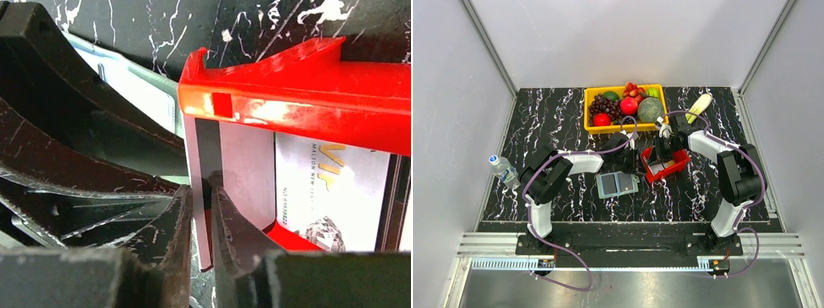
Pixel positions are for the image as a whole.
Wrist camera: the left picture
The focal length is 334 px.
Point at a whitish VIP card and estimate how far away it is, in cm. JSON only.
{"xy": [331, 189], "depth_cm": 15.2}
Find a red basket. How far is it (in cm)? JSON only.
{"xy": [340, 105], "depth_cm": 7.4}
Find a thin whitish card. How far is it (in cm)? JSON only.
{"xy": [194, 156], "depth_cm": 13.3}
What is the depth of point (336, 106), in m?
0.07
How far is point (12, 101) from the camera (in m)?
0.13
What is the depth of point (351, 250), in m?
0.16
